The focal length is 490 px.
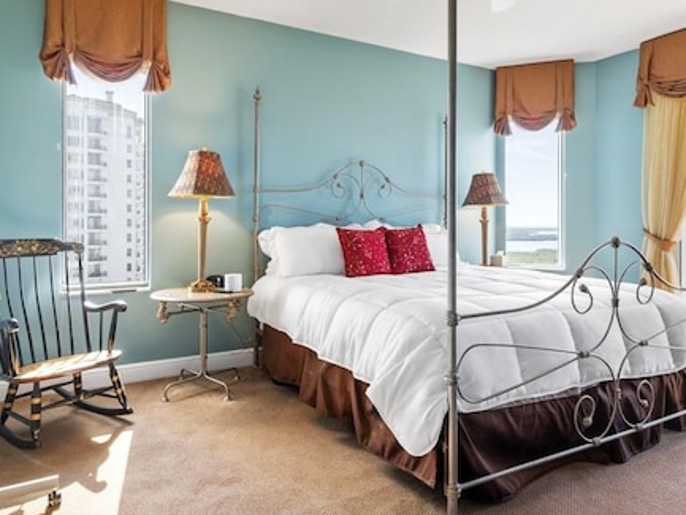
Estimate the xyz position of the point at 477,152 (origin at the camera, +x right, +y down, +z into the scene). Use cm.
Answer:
(138, -109, 508)

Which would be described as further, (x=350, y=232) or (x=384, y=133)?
(x=384, y=133)

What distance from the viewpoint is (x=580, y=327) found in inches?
91.1

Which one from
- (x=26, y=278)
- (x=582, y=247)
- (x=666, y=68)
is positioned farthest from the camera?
(x=582, y=247)

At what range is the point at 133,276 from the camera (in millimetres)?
3550

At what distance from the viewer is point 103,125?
133 inches

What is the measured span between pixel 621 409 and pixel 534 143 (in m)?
3.46

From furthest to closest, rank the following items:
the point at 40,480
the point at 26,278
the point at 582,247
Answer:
the point at 582,247 → the point at 26,278 → the point at 40,480

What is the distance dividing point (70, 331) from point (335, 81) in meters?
2.85

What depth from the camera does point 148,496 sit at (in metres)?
2.04

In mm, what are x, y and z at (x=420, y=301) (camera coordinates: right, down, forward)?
(361, 204, 2327)

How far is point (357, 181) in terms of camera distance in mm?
4396

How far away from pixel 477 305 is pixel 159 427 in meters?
1.83

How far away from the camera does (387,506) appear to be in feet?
6.60

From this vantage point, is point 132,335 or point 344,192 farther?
point 344,192

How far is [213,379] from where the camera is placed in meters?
3.28

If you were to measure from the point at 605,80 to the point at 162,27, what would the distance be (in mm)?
4157

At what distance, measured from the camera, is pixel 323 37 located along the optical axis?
4123mm

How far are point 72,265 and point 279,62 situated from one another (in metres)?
2.22

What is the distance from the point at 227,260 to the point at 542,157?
3.49 m

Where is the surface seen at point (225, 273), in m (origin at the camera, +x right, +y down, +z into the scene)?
(-0.92, 0.12, 3.78)

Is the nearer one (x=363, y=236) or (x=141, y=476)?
(x=141, y=476)

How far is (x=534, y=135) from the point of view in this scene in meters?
5.20
